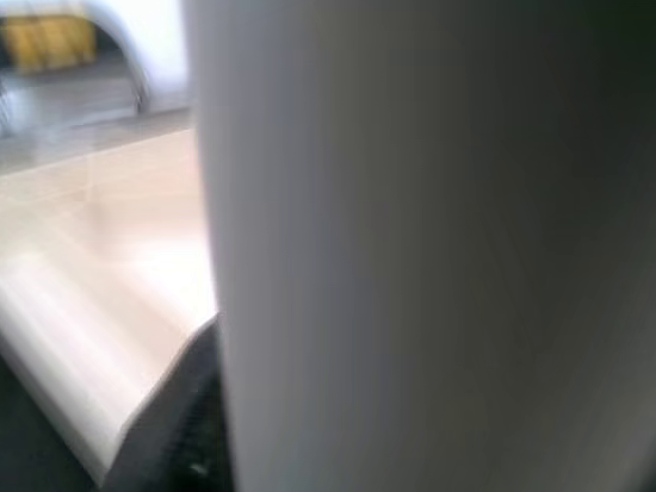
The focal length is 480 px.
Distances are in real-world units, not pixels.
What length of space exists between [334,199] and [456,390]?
0.95 inches

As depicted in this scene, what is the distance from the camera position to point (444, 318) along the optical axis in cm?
4.8

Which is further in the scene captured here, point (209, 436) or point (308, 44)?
point (209, 436)

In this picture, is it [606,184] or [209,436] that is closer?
[606,184]

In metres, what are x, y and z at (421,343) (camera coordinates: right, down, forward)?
(0.009, 0.010, 0.050)

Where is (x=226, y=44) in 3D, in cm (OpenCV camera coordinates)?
(-0.9, -1.8, 4.3)

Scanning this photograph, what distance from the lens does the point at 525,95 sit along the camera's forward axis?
0.040m

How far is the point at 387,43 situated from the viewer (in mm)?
40

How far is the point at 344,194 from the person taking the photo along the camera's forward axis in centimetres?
4.6

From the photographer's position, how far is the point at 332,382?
0.179 feet

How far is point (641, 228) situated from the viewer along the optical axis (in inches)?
1.79

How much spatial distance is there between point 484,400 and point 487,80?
0.033 meters

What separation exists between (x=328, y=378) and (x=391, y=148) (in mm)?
27

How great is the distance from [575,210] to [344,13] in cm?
2.6

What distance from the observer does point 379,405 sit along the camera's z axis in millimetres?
54

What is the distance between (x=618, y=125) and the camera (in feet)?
0.134

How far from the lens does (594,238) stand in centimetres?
4.5

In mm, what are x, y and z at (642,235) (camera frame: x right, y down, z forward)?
(29, -1, 46)

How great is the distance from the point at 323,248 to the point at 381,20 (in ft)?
0.070
